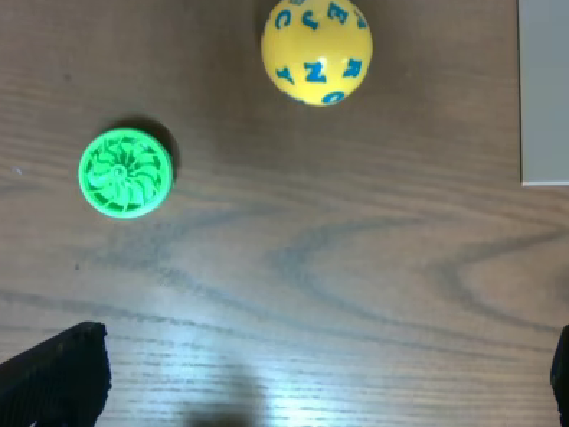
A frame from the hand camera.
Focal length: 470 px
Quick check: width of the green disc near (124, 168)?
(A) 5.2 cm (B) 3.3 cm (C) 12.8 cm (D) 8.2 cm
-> (A) 5.2 cm
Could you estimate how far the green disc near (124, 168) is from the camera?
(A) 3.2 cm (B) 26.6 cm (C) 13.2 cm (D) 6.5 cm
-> (B) 26.6 cm
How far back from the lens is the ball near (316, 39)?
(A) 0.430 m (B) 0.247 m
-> (B) 0.247 m
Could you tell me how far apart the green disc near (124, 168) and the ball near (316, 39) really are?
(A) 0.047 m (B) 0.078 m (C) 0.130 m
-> (C) 0.130 m
